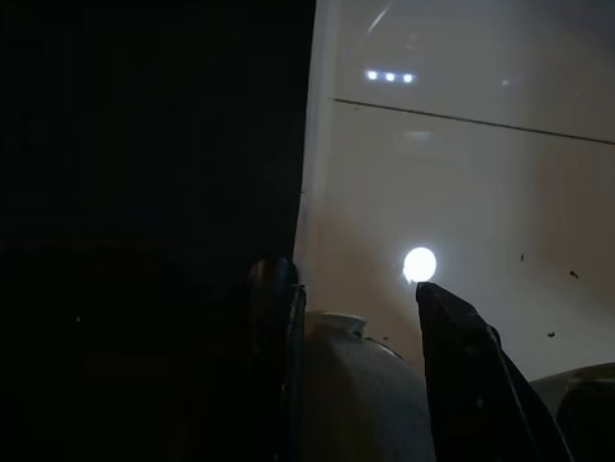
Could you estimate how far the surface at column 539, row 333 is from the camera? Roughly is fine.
It's 77 centimetres away.
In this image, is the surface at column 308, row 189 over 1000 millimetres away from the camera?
no
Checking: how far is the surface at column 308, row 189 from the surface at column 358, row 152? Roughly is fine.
Roughly 9 centimetres in a straight line.
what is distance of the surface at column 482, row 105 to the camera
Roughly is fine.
Approximately 74 centimetres.
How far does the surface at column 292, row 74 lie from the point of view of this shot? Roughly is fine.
Somewhere near 68 centimetres.
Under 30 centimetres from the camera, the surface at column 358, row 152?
no
